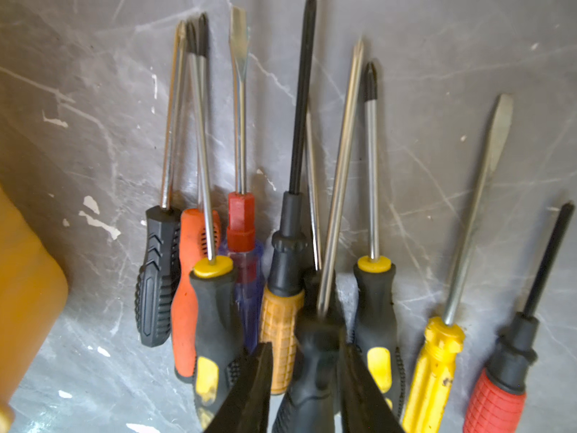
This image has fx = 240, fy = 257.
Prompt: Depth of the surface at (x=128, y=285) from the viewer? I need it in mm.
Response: 144 mm

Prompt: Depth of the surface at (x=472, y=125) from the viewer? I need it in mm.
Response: 93 mm

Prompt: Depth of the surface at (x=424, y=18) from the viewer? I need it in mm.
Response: 86 mm

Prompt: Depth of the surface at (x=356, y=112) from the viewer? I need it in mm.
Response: 99 mm

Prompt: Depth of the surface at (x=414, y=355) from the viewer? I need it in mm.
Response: 126 mm

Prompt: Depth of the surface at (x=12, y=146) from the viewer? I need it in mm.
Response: 130 mm

